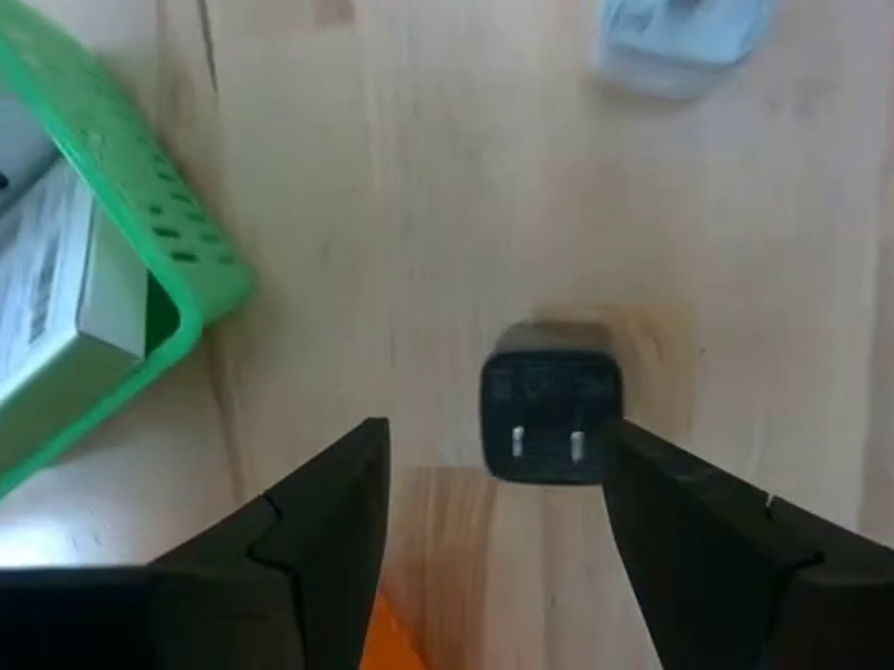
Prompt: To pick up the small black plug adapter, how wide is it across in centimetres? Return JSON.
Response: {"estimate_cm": 4.2}

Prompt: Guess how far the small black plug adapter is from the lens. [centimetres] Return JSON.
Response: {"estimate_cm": 17.6}

